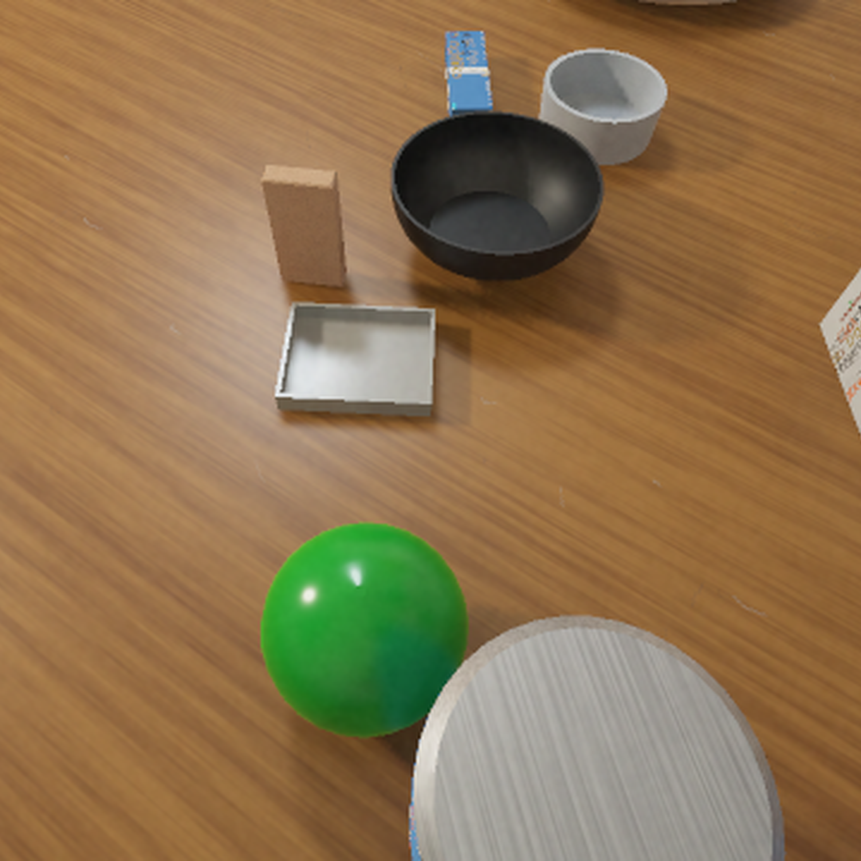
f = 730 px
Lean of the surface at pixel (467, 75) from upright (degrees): 90
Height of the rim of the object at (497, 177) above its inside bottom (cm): 3.4
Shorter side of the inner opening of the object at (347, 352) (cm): 5.0
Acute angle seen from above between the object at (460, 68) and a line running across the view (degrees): 88
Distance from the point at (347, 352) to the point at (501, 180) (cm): 13.2
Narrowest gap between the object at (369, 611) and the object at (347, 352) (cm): 7.3
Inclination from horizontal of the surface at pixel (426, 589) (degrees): 37
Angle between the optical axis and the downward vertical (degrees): 32
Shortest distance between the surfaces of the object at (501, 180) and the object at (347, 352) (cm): 1.9
